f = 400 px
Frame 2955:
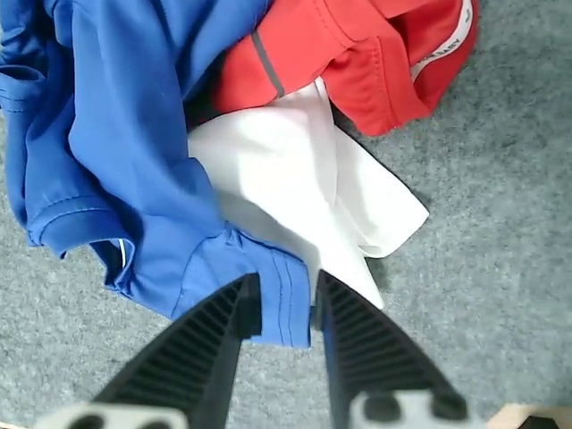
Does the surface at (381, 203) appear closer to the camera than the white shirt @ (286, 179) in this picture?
no
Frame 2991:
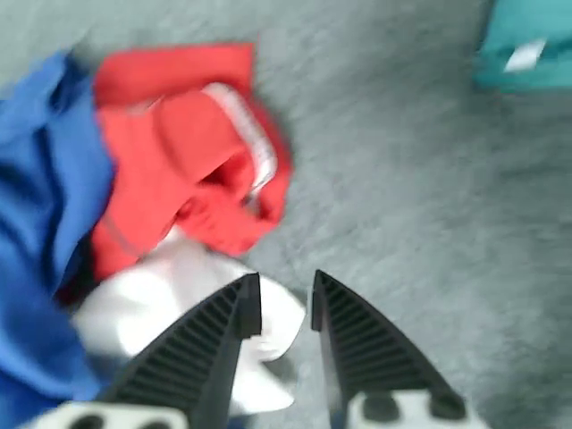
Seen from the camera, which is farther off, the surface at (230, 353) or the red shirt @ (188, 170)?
red shirt @ (188, 170)
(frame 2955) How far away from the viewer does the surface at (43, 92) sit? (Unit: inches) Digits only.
8.8
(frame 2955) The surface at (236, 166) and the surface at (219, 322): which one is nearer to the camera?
surface at (219, 322)
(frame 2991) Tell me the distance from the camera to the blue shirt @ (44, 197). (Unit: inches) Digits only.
8.8
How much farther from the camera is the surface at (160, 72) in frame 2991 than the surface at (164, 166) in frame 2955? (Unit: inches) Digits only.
3.8
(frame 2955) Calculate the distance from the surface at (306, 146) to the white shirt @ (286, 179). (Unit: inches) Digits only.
0.8
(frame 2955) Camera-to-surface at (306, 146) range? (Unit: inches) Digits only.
7.8
